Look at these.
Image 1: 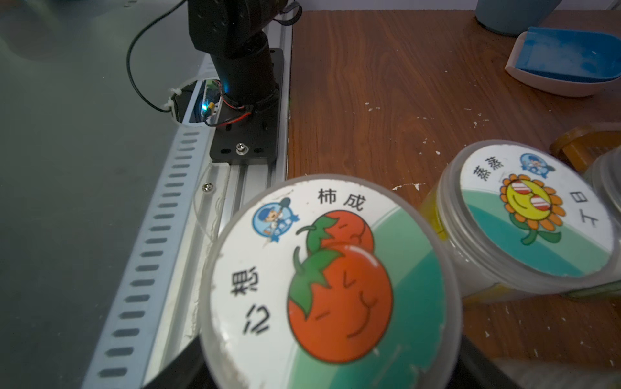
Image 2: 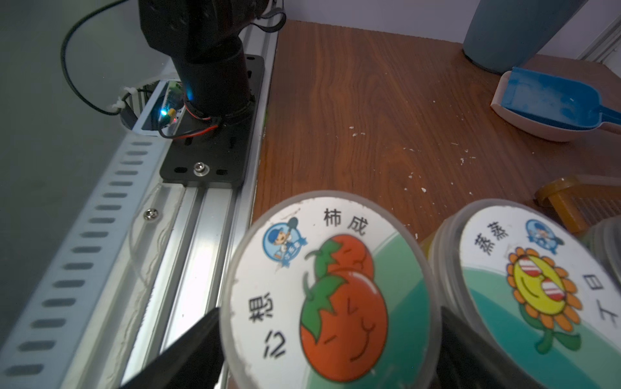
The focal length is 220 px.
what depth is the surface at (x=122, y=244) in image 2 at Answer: 170 mm
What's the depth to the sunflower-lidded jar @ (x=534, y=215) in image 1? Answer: 119 mm
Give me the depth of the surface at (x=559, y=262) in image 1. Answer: 108 mm
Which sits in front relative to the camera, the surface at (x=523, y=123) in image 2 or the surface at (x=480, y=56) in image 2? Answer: The surface at (x=523, y=123) in image 2
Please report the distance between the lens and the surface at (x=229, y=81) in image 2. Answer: 204 mm
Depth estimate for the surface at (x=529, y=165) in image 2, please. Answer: 284 mm
